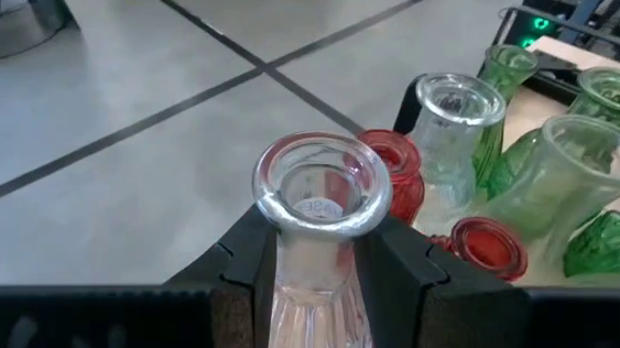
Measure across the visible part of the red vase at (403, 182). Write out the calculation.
Real span ≈ 4.5 cm
Edge pixels: (381, 130), (417, 212)
Span in the image = sqrt((417 - 381)^2 + (212 - 130)^2) = 90 px
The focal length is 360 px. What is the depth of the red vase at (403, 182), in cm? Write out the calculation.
Depth = focal length * real span / span in the image = 360 * 4.5 / 90 = 18.0 cm
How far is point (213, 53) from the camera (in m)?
2.234
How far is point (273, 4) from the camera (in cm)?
273.7
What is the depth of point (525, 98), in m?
0.500
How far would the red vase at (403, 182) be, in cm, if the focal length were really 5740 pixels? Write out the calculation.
Depth = focal length * real span / span in the image = 5740 * 4.5 / 90 = 287.0 cm
